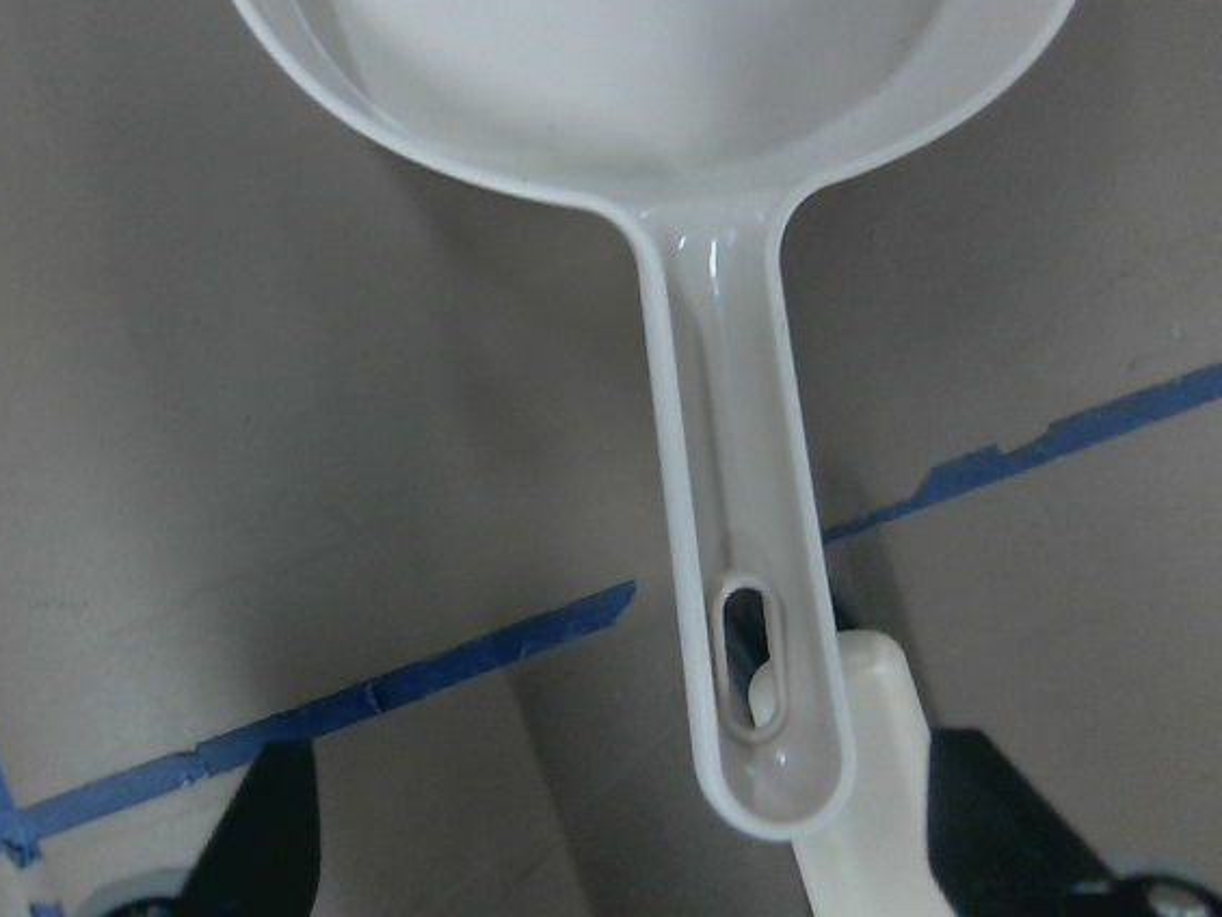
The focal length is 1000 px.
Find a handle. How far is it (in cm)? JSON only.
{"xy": [738, 494], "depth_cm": 20.9}
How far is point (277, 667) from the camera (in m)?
0.279
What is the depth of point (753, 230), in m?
0.213
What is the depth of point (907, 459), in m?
0.287
